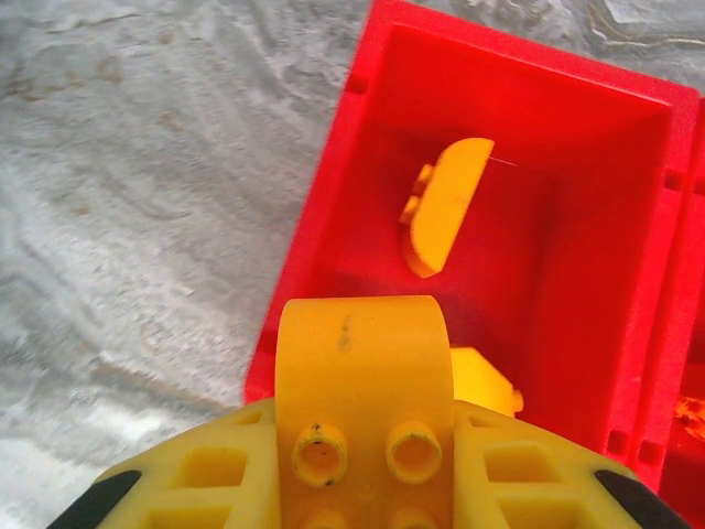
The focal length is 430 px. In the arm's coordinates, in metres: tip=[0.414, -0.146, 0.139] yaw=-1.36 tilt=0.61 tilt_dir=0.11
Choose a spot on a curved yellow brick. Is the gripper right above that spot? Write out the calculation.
Curved yellow brick: at (361, 375)
Going straight down, the gripper lands at: (363, 427)
Gap right in the image: about -0.001 m
Gap up in the image: about 0.014 m
Image right, in the arm's axes = (cos(yaw), sin(yaw)) = (cos(-1.36), sin(-1.36)) = (0.209, -0.978)
Image up, in the arm's axes = (-sin(yaw), cos(yaw)) = (0.978, 0.209)
Move = gap right * image right + gap up * image up = -0.001 * (0.209, -0.978) + 0.014 * (0.978, 0.209) = (0.013, 0.004) m
Target = tip + move = (0.414, -0.146) + (0.013, 0.004) = (0.427, -0.142) m
Length of the move = sqrt(0.013^2 + 0.004^2) = 0.014 m
Lined up (within 0.02 m)? 0.014 < 0.02, so yes
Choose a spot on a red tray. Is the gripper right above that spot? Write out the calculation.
Red tray: at (320, 220)
Going straight down, the gripper lands at: (363, 427)
Gap right in the image: about -0.012 m
Gap up in the image: about 0.056 m
Image right, in the arm's axes = (cos(yaw), sin(yaw)) = (cos(-1.36), sin(-1.36)) = (0.209, -0.978)
Image up, in the arm's axes = (-sin(yaw), cos(yaw)) = (0.978, 0.209)
Move = gap right * image right + gap up * image up = -0.012 * (0.209, -0.978) + 0.056 * (0.978, 0.209) = (0.052, 0.023) m
Target = tip + move = (0.414, -0.146) + (0.052, 0.023) = (0.466, -0.123) m
Length of the move = sqrt(0.052^2 + 0.023^2) = 0.057 m
Lined up (within 0.02 m)? 0.057 >= 0.02, so no
